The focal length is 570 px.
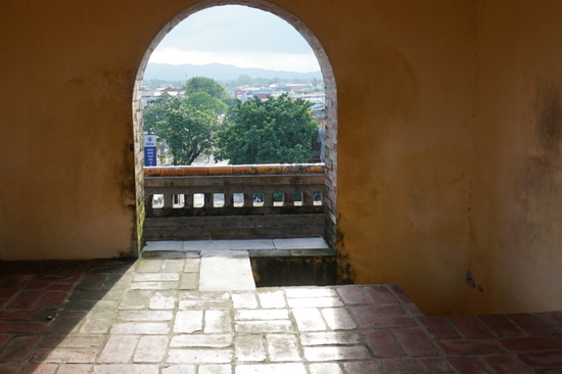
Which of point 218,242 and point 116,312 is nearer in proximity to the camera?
point 116,312

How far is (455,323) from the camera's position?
12.6 ft

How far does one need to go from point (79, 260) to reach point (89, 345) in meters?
1.72

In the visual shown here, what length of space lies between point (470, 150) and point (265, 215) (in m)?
2.62

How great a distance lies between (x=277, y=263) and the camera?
522 centimetres

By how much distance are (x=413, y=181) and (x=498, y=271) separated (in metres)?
1.00

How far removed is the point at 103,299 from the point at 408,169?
9.20 feet

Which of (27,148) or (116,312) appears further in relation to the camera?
(27,148)

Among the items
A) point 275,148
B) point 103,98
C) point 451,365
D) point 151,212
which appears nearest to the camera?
point 451,365

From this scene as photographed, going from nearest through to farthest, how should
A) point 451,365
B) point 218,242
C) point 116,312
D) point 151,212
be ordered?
1. point 451,365
2. point 116,312
3. point 218,242
4. point 151,212

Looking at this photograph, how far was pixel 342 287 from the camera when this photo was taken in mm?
4503

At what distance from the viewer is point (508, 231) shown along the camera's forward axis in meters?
4.69

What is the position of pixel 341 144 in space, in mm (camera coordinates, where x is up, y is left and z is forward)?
(375, -528, 5065)

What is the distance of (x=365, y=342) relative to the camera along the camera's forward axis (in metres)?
3.58

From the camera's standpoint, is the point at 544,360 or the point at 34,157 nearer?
the point at 544,360

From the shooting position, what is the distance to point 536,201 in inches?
168

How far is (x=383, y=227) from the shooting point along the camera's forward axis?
206 inches

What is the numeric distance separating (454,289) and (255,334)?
97.1 inches

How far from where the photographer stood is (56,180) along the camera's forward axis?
488cm

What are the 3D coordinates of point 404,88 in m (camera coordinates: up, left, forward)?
(0.86, -1.07, 5.05)

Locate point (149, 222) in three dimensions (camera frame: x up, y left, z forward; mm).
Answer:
(-425, 1589, 6833)

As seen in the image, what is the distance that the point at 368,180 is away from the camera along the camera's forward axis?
5.15 m

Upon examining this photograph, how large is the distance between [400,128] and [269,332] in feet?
7.60
